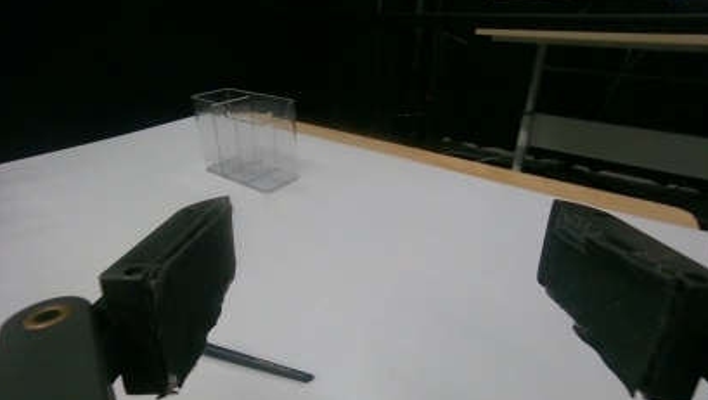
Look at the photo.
The spot at [516, 123] — depth? No need to be exact.
Answer:
2.1 metres
The spot at [509, 120] — depth? No need to be exact.
Answer:
2.1 metres
The spot at [605, 71] — depth? No need to be exact.
Answer:
1.6 metres
The spot at [149, 189] — depth? No need to be exact.
Answer:
0.5 metres
